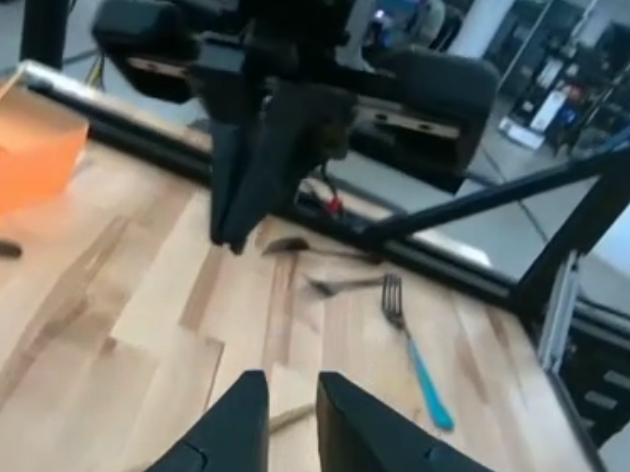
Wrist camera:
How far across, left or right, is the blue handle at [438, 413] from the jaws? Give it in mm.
160 right
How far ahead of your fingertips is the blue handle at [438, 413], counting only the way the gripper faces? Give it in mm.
320
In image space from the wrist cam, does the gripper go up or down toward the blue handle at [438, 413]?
down
